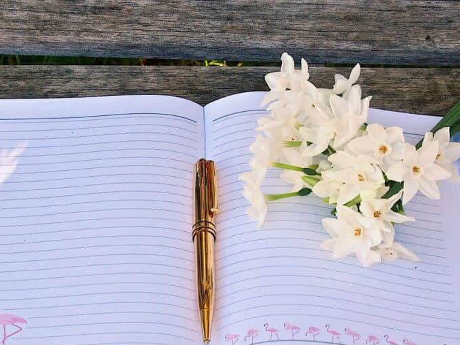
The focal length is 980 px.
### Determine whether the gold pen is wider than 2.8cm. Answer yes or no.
no

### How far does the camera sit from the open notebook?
Around 51.8cm.

